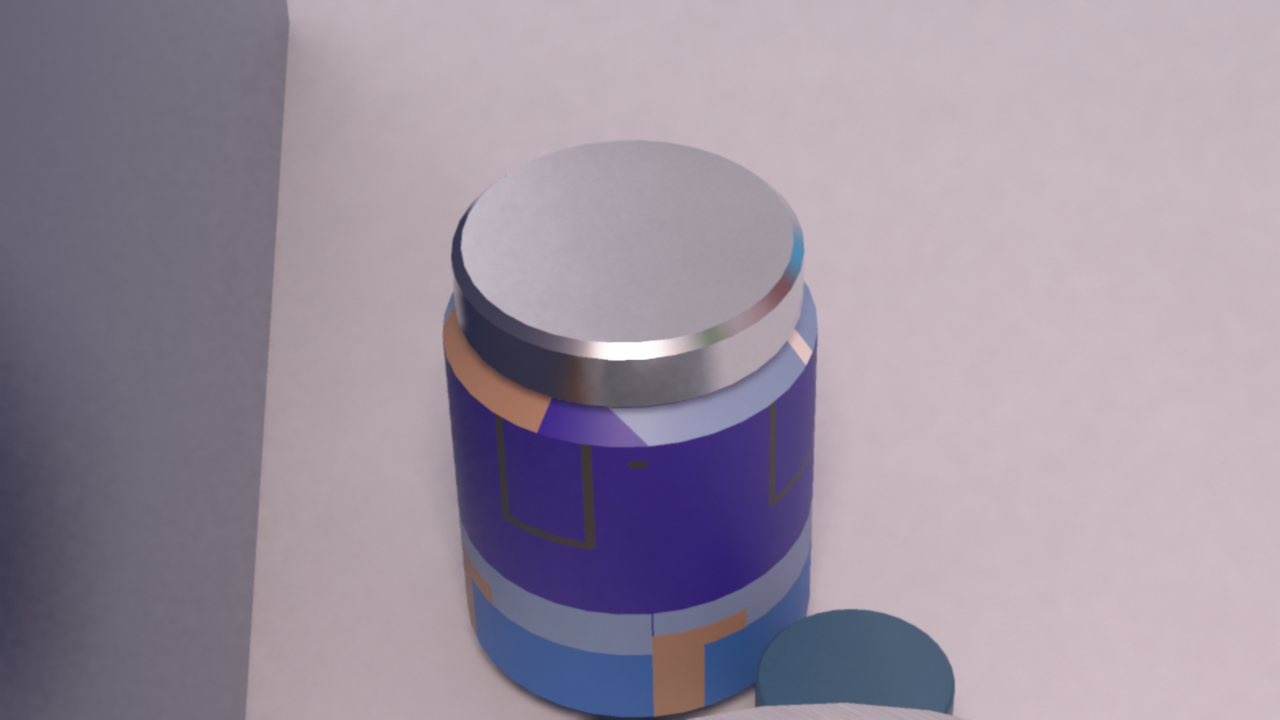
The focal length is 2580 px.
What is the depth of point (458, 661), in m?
0.525
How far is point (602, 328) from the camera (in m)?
0.452
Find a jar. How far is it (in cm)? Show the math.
Location: (632, 424)
Endpoints: (451, 428), (814, 428)
Size in the image = 814 - 451 = 363 px
Actual size ~ 6.8 cm
Distance from the camera = focal length * actual size / size in the image = 2580 * 6.8 / 363 = 48.3 cm
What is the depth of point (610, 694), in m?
0.501
